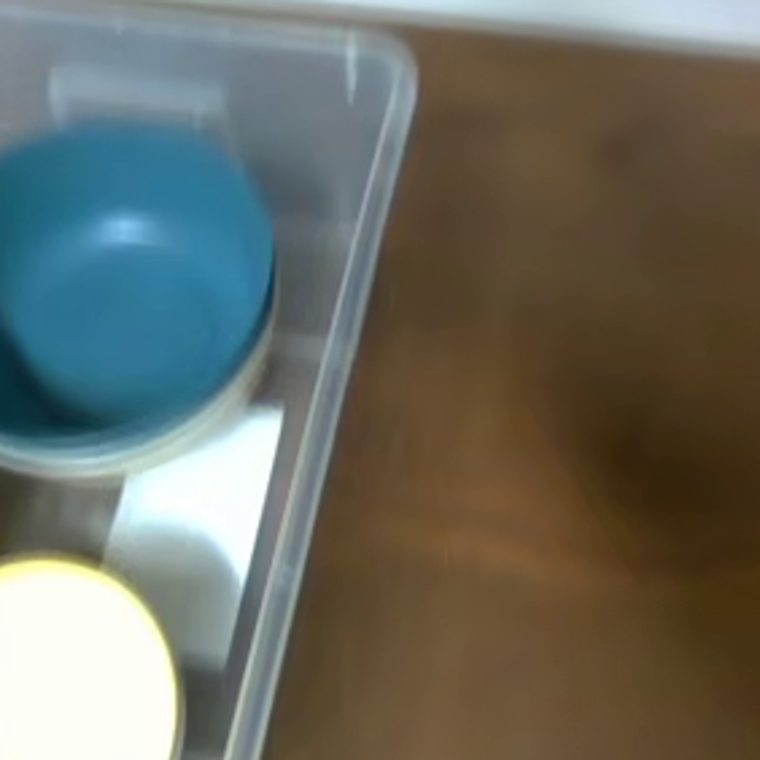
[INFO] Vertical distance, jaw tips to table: 31.3 centimeters
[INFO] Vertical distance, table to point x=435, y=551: 0.0 centimeters
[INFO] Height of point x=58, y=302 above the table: 3.5 centimeters
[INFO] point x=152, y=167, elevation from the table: 8.0 centimeters
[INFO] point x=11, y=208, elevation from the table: 7.7 centimeters
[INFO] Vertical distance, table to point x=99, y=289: 3.5 centimeters
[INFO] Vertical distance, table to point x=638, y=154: 0.0 centimeters
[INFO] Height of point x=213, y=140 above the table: 9.1 centimeters
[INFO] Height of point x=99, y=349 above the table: 3.0 centimeters
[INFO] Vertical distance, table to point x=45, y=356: 3.2 centimeters
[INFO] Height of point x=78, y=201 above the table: 6.5 centimeters
